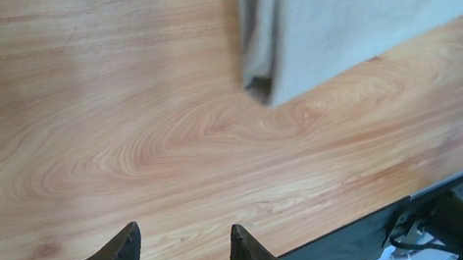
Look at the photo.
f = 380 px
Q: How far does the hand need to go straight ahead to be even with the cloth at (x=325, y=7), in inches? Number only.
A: 4.3
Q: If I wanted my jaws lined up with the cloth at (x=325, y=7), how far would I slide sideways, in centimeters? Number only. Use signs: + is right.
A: 7.0
